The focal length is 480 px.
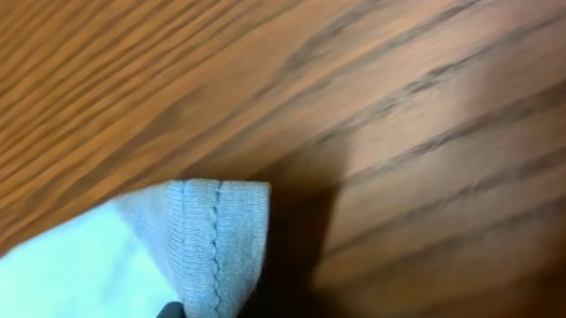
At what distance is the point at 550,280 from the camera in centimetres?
9.7

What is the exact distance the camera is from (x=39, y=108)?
0.15 meters

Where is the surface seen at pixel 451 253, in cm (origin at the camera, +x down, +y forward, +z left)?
(1.9, 10.3, -3.3)

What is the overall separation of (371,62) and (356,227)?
0.04 metres

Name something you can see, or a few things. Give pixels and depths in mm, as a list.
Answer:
- stitched hem (215, 244): 96 mm

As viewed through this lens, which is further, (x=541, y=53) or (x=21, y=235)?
(x=21, y=235)

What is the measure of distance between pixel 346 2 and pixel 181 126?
0.170ft

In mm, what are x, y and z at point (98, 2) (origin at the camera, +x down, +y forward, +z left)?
(-46, 133, 54)

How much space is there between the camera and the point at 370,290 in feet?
0.36

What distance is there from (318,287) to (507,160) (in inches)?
1.91

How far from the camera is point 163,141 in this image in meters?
0.13

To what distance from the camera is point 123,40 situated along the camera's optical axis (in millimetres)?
131

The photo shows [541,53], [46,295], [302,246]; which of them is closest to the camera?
[541,53]

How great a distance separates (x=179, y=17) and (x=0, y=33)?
0.08 metres

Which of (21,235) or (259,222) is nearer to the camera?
(259,222)

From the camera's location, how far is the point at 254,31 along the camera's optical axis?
0.378 ft

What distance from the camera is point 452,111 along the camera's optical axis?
100 mm

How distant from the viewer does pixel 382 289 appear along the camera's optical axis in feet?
0.36
